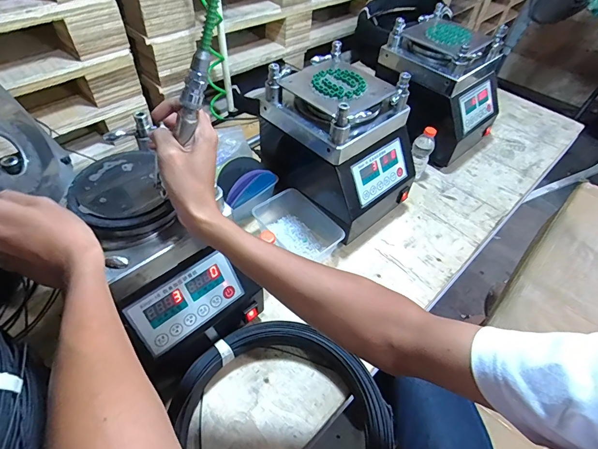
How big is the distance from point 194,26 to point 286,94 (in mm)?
420

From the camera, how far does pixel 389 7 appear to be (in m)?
1.31

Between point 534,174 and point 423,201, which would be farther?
point 534,174

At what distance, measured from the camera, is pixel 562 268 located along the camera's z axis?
942 mm

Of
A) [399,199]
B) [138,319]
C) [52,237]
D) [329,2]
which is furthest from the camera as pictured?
[329,2]

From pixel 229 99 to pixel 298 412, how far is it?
33.95 inches

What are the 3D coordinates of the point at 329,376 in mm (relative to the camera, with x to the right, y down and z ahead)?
(51, 254, 589)

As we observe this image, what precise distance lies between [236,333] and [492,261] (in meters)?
1.59

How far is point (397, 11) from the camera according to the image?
1298mm

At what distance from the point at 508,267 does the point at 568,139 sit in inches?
31.34

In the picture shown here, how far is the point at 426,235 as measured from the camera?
0.81 metres

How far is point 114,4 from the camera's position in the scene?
778 mm

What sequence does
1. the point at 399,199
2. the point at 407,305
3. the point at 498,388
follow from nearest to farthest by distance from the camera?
the point at 498,388, the point at 407,305, the point at 399,199

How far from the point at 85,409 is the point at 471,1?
8.390 ft

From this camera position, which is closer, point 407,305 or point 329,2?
point 407,305

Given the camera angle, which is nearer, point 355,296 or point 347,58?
point 355,296

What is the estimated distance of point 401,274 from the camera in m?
0.73

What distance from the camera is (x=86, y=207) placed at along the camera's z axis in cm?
44.4

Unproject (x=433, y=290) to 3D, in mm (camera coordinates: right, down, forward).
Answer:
(271, 133, 709)

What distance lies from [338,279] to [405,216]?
0.51m

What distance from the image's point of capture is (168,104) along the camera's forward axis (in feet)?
1.26

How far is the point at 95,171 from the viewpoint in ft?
1.61

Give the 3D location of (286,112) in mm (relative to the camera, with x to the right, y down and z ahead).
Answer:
(-24, -216, 677)
